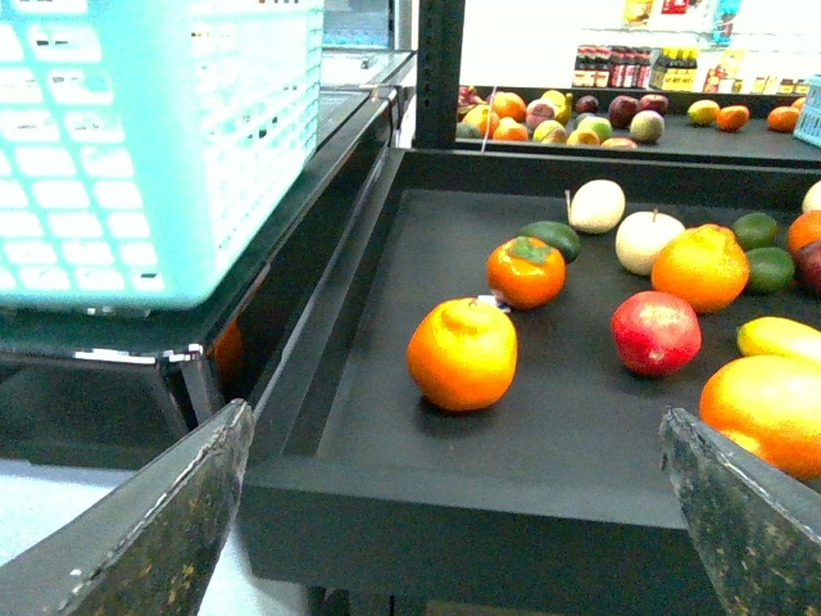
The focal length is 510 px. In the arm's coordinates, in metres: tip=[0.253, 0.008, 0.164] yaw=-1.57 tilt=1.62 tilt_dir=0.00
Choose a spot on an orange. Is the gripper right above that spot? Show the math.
Orange: at (462, 353)
Where the gripper would land: below the image
Error right in the image ~ 0.042 m
Error up in the image ~ 0.284 m
Image right, in the arm's axes = (cos(yaw), sin(yaw)) = (cos(-1.57), sin(-1.57)) = (0.001, -1.000)
Image up, in the arm's axes = (-sin(yaw), cos(yaw)) = (1.000, 0.001)
Move = error right * image right + error up * image up = 0.042 * (0.001, -1.000) + 0.284 * (1.000, 0.001) = (0.284, -0.042) m
New position = tip + move = (0.253, 0.008) + (0.284, -0.042) = (0.537, -0.034) m
Distance to move = sqrt(0.284**2 + (-0.042)**2) = 0.287 m
Lined up (within 0.02 m)? 0.287 >= 0.02, so no
